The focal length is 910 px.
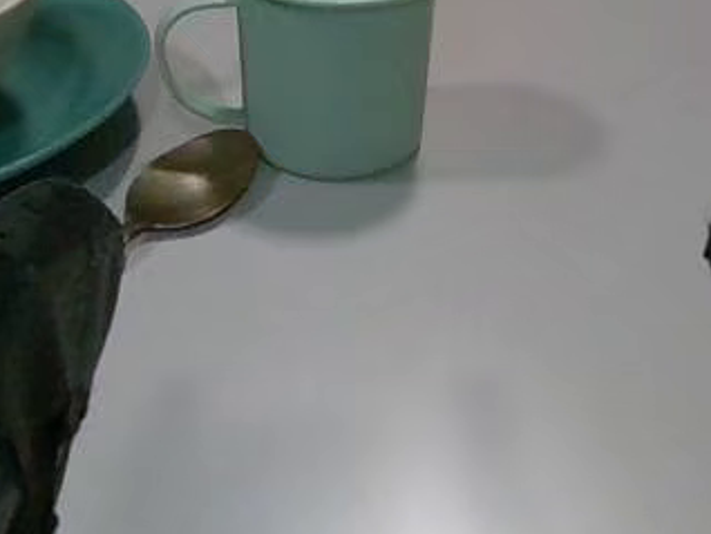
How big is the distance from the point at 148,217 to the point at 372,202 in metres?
0.083

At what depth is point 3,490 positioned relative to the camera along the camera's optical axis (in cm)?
7.2

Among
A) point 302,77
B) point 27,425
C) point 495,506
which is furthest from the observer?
point 302,77

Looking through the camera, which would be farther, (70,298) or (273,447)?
(273,447)

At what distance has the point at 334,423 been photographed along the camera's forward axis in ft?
0.872

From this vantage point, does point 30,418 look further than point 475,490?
No

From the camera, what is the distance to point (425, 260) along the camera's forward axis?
320mm

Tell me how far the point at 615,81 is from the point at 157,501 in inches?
11.35

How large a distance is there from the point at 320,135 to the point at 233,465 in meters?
0.134

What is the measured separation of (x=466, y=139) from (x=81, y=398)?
0.306 meters

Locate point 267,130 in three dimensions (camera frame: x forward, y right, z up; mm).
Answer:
(348, -34, 53)

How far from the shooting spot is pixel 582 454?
0.844 ft

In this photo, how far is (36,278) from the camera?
0.079 meters

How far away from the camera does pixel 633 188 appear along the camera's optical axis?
1.166ft

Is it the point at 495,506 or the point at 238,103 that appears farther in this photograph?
the point at 238,103

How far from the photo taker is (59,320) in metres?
0.083

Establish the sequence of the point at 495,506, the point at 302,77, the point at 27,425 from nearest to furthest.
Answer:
the point at 27,425, the point at 495,506, the point at 302,77

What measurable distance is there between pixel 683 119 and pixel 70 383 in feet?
1.188

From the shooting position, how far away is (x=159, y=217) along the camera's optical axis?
0.325m

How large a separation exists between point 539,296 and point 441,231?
4.6cm

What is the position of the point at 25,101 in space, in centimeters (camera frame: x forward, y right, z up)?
(38.0, -14.0, 7.0)

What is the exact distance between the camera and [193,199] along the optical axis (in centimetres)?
33.1

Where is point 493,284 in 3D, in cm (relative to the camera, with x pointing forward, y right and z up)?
(31.0, 4.7, -0.6)
